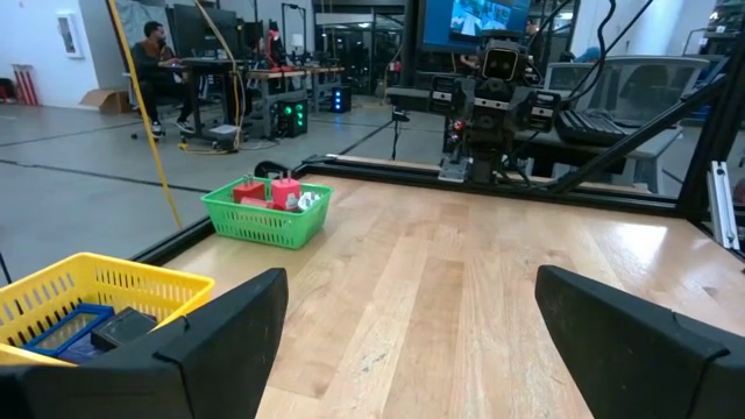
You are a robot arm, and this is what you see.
Prompt: Depth reading at the green basket at (249, 222)?
Response: It's roughly 50.0cm from the lens.

Prompt: Aligning with the yellow basket at (91, 278). Lateral correction? Vertical correction?
Response: Correction is 28.2cm to the left and 12.5cm down.

Prompt: What lateral offset separates the green basket at (249, 222) from the gripper's fingertips?
Response: About 17.9cm to the left, I think.

